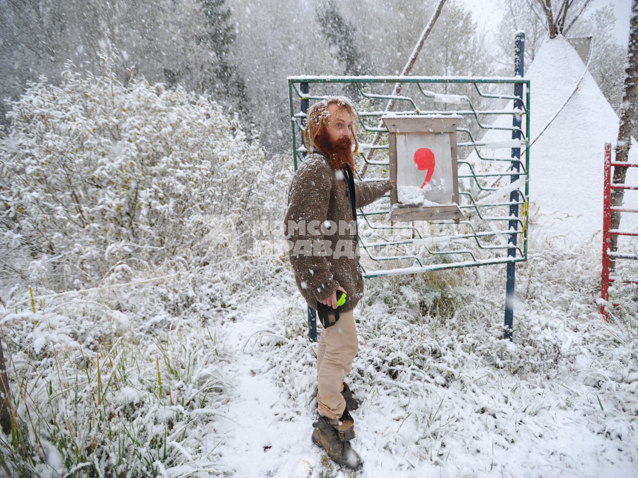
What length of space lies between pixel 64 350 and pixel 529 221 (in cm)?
579

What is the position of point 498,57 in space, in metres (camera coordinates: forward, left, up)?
(17.83, -9.96, 10.09)

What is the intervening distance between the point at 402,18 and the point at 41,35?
16.9 m

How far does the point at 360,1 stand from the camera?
62.0 ft

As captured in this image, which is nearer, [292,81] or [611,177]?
[292,81]

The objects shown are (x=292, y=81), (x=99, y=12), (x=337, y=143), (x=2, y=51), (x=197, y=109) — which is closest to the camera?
(x=337, y=143)

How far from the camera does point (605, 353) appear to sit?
105 inches

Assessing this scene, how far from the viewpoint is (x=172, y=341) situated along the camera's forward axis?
293 centimetres

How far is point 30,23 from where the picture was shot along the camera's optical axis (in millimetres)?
14309

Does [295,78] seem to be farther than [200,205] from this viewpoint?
No

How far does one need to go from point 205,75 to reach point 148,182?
1447 cm

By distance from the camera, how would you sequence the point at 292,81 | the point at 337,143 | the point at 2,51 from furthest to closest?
1. the point at 2,51
2. the point at 292,81
3. the point at 337,143

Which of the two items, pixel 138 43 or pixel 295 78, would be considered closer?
pixel 295 78

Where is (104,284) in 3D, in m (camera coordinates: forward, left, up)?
(3.82, 2.43, -0.51)

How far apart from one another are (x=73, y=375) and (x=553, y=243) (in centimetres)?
559

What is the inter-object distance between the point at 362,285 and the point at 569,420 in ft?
5.61

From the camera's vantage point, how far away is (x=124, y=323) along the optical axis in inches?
120

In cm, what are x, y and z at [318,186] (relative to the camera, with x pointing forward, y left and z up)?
(169, 0, 27)

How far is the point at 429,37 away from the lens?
55.2 ft

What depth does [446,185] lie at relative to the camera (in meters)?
2.47

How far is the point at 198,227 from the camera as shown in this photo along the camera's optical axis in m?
4.84

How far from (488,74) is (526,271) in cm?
1826

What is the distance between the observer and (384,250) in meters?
4.06
